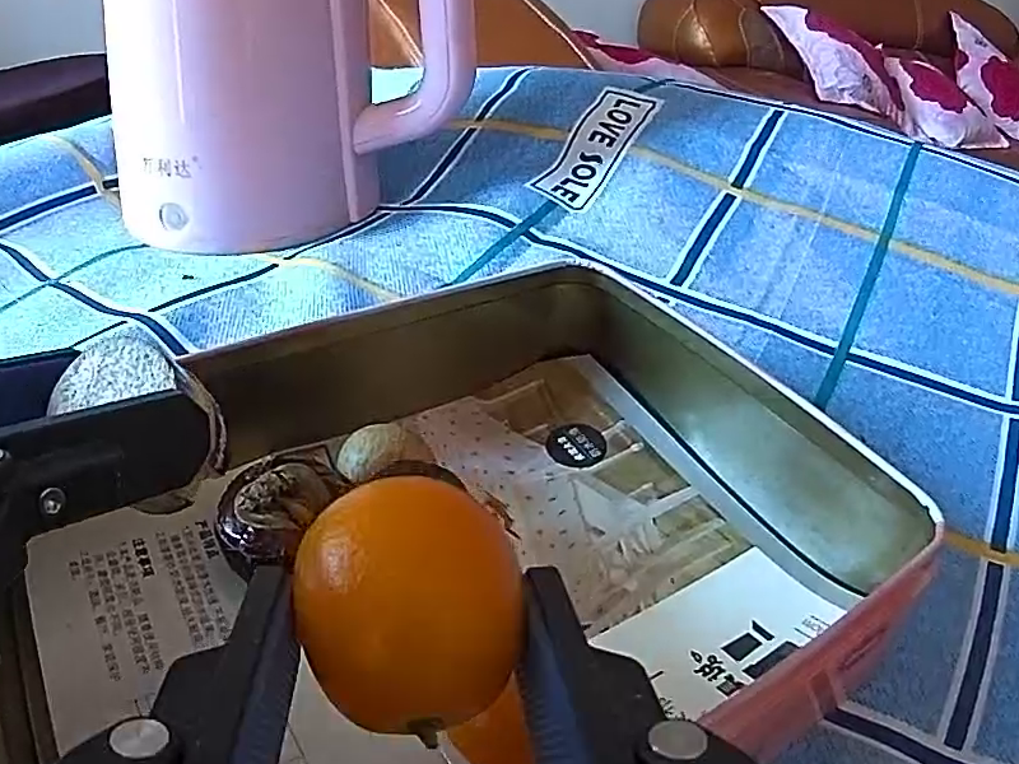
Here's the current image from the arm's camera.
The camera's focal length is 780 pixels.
The real-world width of the orange near <406, 602> is close to 32 mm.
Between the pink kettle near <264, 21> and the orange near <406, 602>, the one that lies farther from the camera is the pink kettle.
A string stretched from the pink kettle near <264, 21> to the orange near <406, 602> would measure 295 mm.
